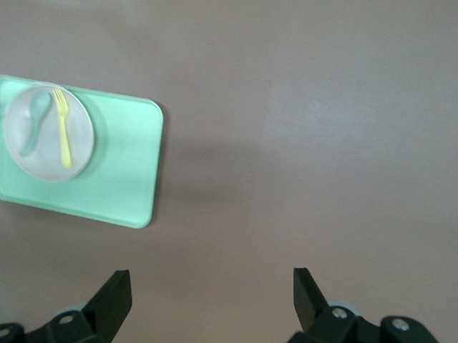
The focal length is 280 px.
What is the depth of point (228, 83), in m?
0.525
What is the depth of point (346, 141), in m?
0.513
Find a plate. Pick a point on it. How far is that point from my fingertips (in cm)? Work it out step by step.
Where the fingertips would meet: at (212, 273), depth ~ 16.4 cm
Plate: at (41, 163), depth ~ 58.9 cm
Forward = object depth - fingertip depth = 58.9 - 16.4 = 42.5 cm
Right of the fingertips ~ -39.5 cm
Down from the fingertips ~ -7.8 cm
Total distance = sqrt(forward**2 + right**2 + down**2) = sqrt(42.5**2 + (-39.5)**2 + (-7.8)**2) = 58.5 cm
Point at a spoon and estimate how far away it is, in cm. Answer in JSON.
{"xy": [40, 103], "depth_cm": 54.9}
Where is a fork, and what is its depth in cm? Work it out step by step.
Location: (61, 103)
Edge pixels: (59, 89), (68, 167)
Apparent size = sqrt((68 - 59)**2 + (167 - 89)**2) = 79 px
True size ~ 15.8 cm
Distance = focal length * true size / apparent size = 280 * 15.8 / 79 = 56.0 cm
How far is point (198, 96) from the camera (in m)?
0.535
